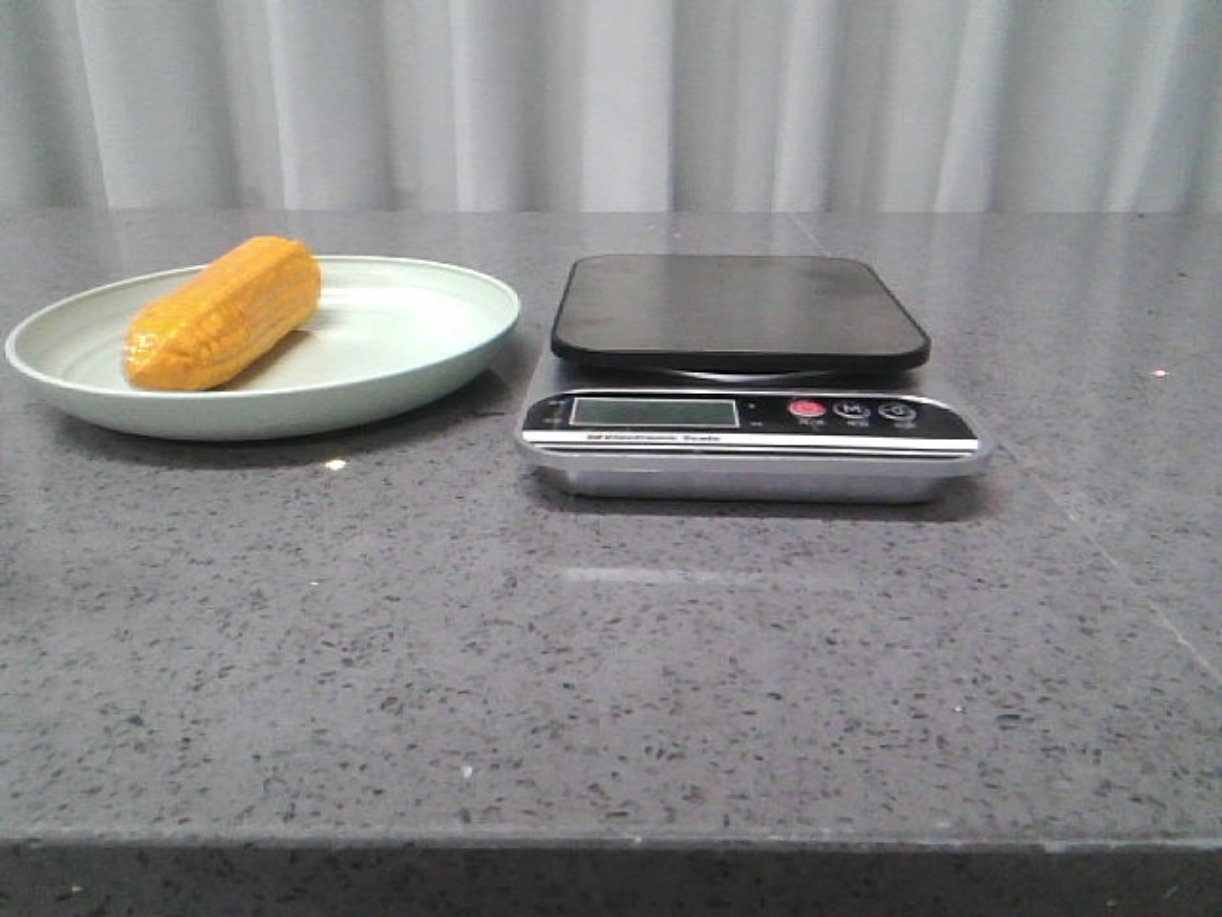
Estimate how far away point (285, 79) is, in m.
0.728
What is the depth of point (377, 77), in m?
0.794
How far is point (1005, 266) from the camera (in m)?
0.853
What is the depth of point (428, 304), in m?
0.466
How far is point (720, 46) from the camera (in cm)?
79.4
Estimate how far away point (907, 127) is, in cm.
80.2
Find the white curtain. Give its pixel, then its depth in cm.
(109, 107), 73.7 cm
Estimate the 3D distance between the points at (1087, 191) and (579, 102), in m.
0.436
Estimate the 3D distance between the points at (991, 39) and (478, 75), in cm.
39.1
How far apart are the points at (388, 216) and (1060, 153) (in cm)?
58.5
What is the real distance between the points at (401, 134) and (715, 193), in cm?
27.9
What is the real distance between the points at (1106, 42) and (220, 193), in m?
0.748
